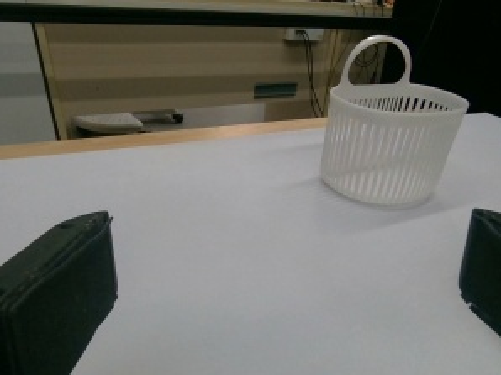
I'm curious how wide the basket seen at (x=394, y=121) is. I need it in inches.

roughly 4.7in

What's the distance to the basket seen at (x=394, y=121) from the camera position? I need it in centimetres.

roughly 30.2cm

